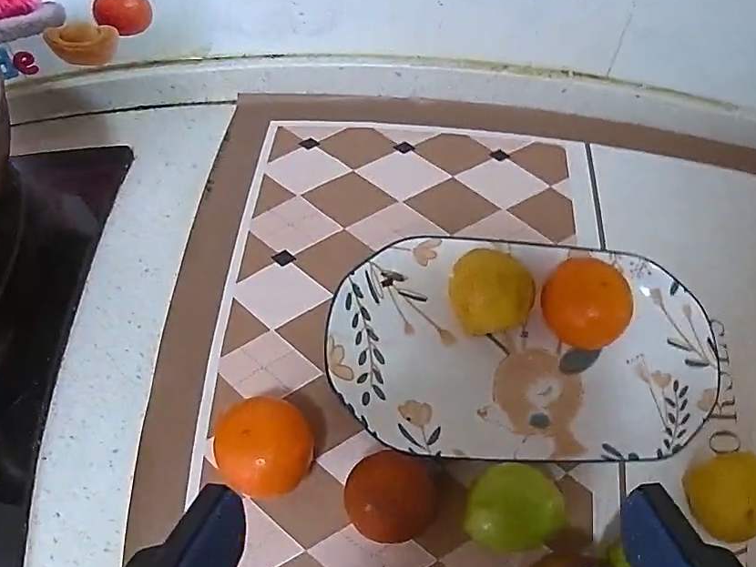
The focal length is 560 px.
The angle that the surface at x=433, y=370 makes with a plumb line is 90°.
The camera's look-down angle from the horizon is 61°.
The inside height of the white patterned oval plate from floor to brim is 2 centimeters.
